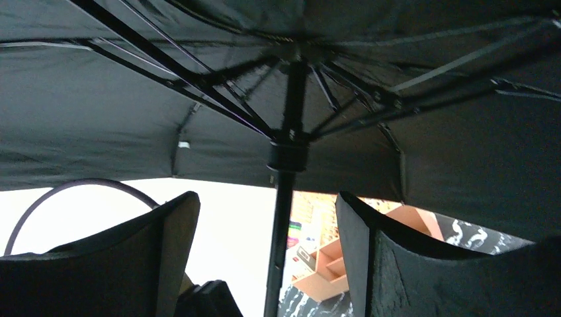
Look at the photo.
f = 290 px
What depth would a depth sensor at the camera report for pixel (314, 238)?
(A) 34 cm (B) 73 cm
(B) 73 cm

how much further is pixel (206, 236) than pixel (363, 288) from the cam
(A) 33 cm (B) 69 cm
(B) 69 cm

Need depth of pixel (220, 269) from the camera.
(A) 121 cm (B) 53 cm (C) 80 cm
(C) 80 cm

